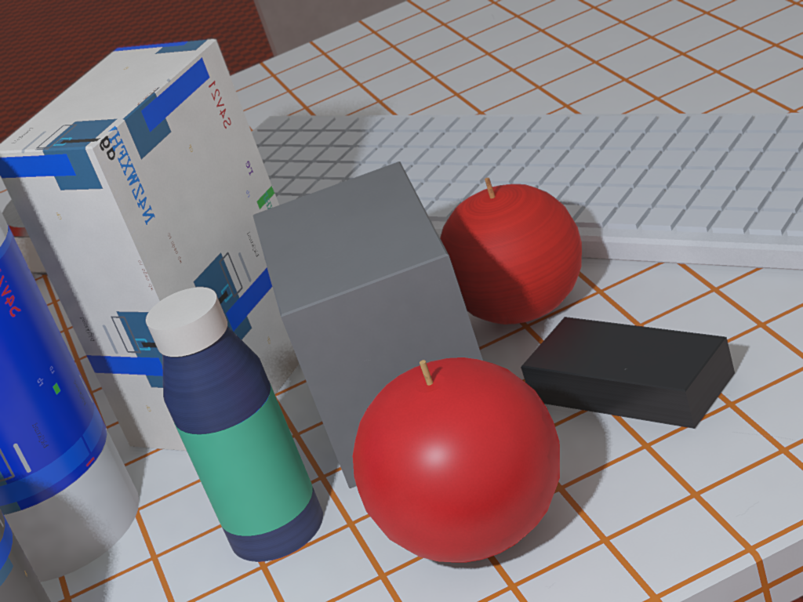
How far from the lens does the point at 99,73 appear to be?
2.438 feet

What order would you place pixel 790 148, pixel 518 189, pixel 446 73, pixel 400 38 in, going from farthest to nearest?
1. pixel 400 38
2. pixel 446 73
3. pixel 790 148
4. pixel 518 189

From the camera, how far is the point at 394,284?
654mm

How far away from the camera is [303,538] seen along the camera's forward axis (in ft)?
2.202

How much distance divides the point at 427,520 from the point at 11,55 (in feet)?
11.347

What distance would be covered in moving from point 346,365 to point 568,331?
0.110m

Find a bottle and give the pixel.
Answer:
[233,429]

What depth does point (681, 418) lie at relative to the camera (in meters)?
0.662

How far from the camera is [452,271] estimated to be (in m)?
0.657

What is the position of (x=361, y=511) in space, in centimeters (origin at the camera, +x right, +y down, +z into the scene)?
(-1.7, 9.1, 68.1)

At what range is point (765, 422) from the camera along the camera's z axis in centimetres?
65.1

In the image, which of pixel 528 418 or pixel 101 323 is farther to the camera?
pixel 101 323

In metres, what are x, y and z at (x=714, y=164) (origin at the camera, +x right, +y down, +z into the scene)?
(0.162, -0.071, 0.812)

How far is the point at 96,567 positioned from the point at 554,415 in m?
0.216

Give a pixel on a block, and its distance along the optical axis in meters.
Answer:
[630,371], 0.673 meters

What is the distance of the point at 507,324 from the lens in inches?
30.43

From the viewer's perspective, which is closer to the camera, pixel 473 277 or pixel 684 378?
pixel 684 378

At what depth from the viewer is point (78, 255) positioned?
2.334 ft

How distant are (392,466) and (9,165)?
23.3 centimetres
